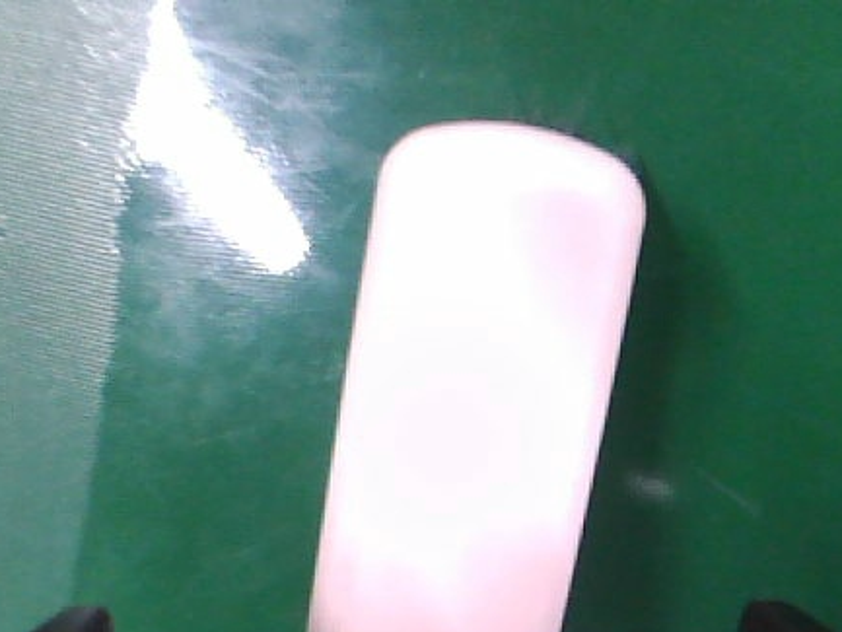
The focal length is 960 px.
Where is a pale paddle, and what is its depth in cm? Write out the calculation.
Location: (465, 489)
Edges: (324, 516), (575, 558)
Span in the image = √((575 − 324)² + (558 − 516)²) = 254 px
True span ≈ 4.0 cm
Depth = focal length × true span ÷ span in the image = 960 × 4.0 ÷ 254 = 15.1 cm
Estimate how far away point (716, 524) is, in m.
0.196
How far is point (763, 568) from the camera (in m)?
0.197
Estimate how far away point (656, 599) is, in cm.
20.1
